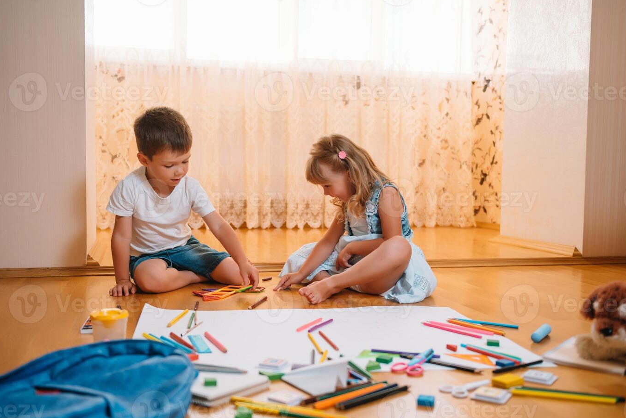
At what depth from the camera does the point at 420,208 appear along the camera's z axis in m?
3.29

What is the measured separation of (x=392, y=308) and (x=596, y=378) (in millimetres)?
543

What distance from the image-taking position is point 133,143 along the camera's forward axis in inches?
109

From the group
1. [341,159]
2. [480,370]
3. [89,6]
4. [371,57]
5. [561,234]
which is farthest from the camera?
[371,57]

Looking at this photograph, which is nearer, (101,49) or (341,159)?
(341,159)

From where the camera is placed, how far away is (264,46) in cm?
290

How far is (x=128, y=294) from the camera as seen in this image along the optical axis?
1.54 metres

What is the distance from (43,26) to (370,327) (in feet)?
4.74

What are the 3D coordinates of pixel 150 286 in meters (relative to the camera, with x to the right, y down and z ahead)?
(-0.46, 0.22, 1.56)

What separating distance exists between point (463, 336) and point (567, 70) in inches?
63.1

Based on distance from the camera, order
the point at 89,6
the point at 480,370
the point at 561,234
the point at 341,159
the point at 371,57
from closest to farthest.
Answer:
the point at 480,370 < the point at 341,159 < the point at 89,6 < the point at 561,234 < the point at 371,57

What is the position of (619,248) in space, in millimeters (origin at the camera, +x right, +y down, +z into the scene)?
(1244, 159, 2250)

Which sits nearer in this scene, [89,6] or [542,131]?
[89,6]

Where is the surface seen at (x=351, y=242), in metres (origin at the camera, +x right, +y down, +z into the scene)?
(0.11, 0.10, 1.63)

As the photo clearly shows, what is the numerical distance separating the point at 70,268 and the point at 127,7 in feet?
4.81

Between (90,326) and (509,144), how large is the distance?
2131 millimetres

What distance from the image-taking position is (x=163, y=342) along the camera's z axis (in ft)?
3.42

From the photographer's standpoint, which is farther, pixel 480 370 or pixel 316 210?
pixel 316 210

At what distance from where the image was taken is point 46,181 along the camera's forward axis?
71.5 inches

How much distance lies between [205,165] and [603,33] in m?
1.90

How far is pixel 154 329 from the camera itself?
1155 mm

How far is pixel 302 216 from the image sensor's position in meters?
3.07

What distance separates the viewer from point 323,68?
2.99m
